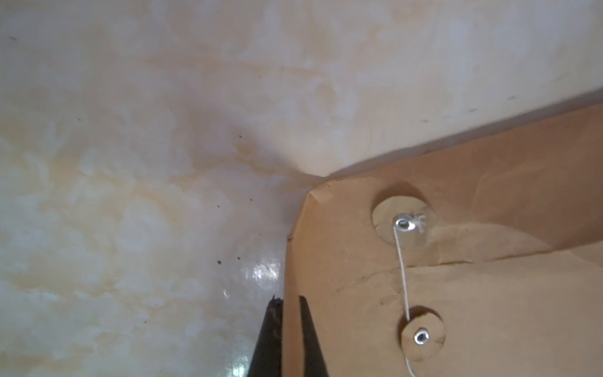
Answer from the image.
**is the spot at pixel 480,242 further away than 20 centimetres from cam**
No

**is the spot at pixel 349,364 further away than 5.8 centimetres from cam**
Yes

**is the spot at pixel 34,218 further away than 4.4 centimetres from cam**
Yes

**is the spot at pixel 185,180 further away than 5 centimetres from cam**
Yes

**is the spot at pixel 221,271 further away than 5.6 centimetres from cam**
Yes

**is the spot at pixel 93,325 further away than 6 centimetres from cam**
Yes

